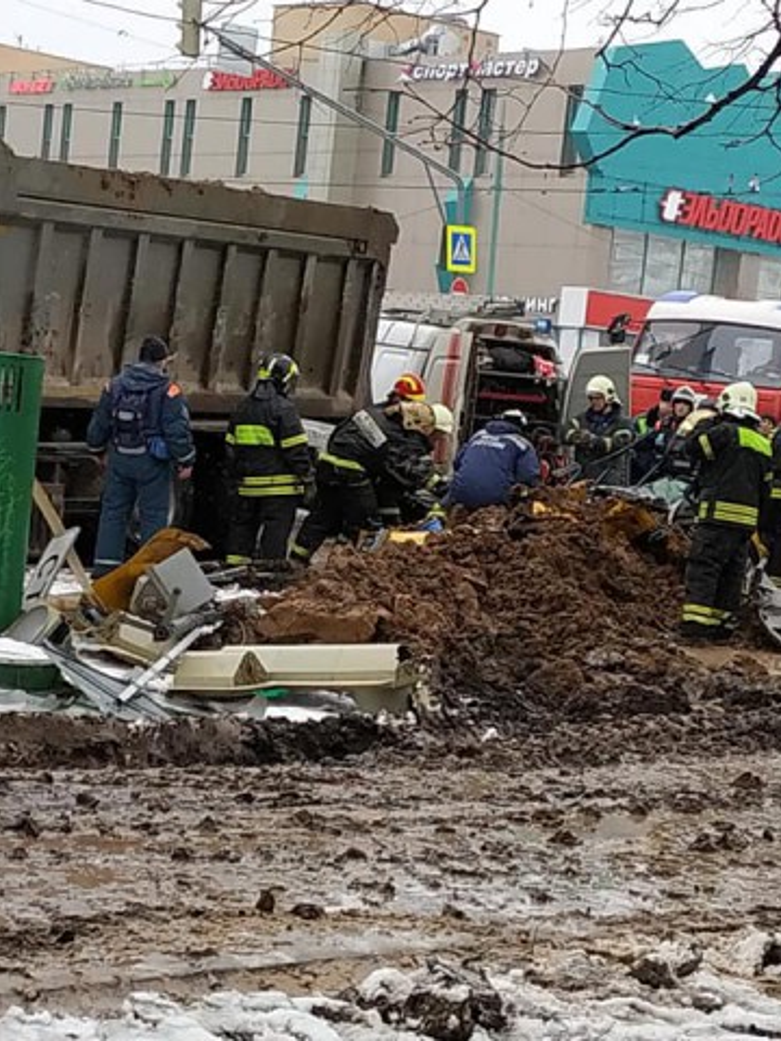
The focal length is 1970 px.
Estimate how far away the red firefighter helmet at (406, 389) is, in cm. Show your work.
Edge pixels: (387, 396), (426, 396)
Real size ≈ 28.6 cm
Size in pixels = 426 - 387 = 39 px
Depth = focal length × real size / size in pixels = 1970 × 28.6 / 39 = 1444.7 cm
